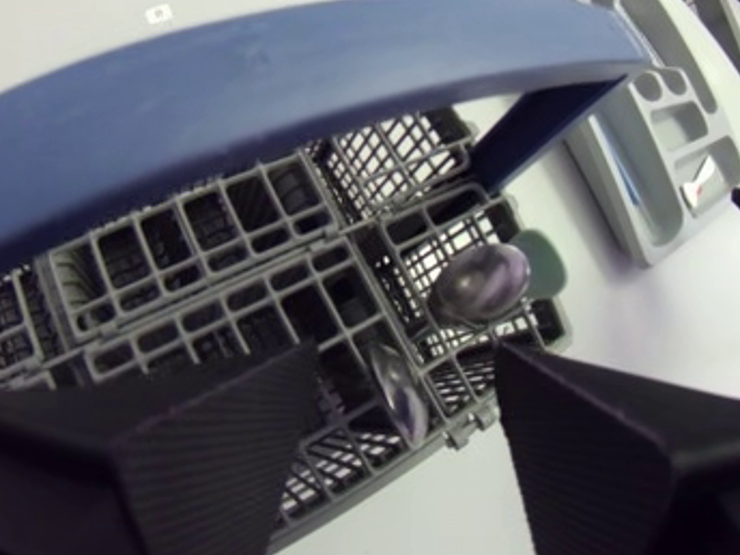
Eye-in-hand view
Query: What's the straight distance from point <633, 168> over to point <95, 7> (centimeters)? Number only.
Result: 45.9
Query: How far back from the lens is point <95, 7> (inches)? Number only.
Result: 10.4
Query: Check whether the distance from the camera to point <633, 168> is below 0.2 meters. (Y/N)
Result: N
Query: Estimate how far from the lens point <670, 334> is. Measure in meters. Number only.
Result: 0.360
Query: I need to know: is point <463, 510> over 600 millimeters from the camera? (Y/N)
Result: N
